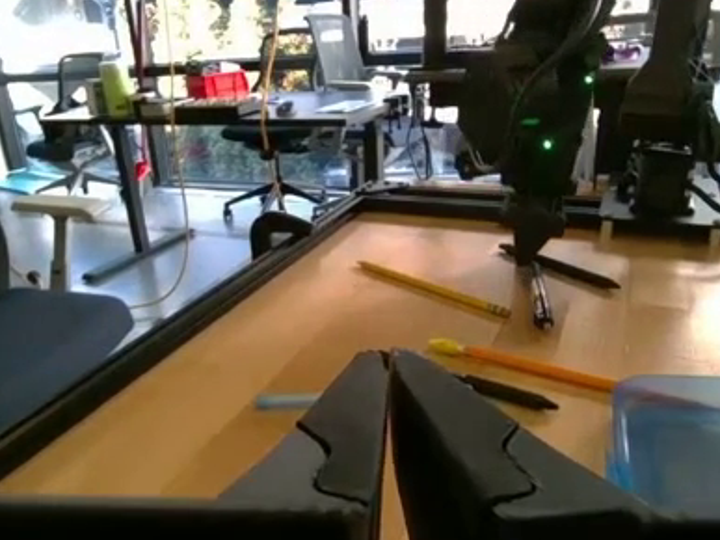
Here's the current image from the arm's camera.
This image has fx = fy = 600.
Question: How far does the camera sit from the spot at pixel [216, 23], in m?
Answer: 3.377 metres

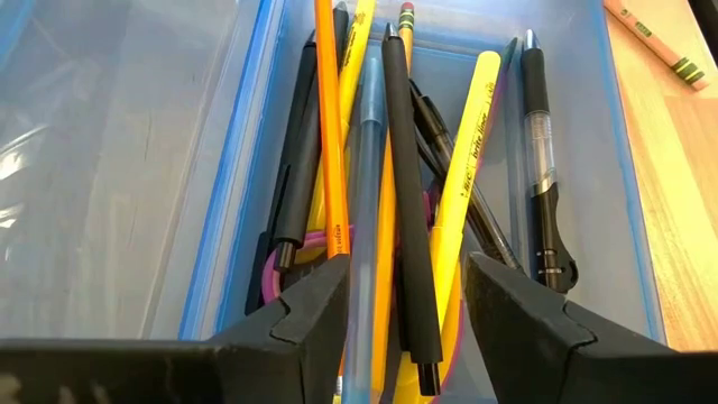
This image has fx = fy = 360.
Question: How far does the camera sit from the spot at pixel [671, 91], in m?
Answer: 0.207 metres

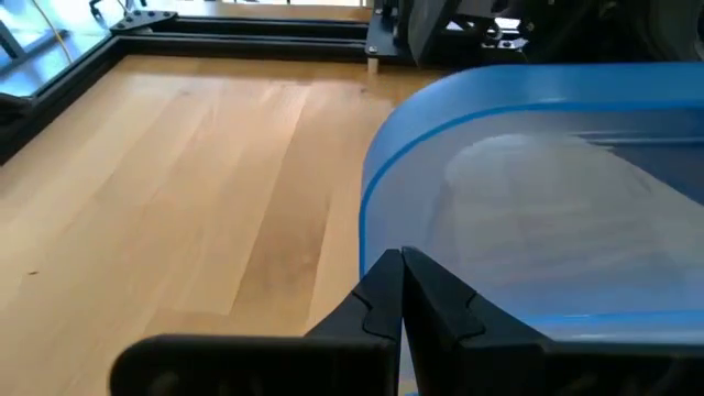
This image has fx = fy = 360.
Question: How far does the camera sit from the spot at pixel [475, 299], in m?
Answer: 0.070 metres

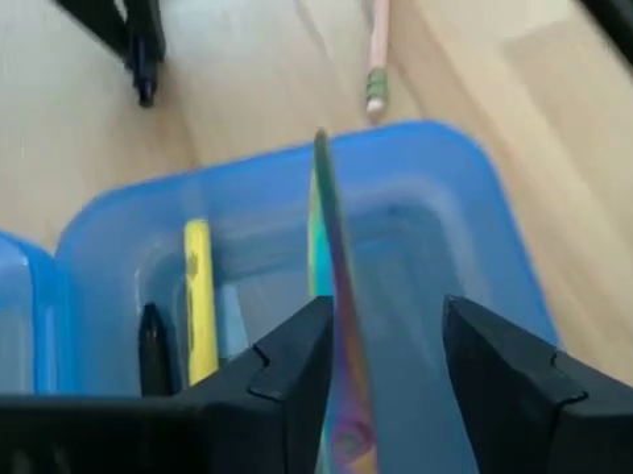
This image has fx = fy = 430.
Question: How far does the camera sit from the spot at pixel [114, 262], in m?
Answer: 0.162 metres

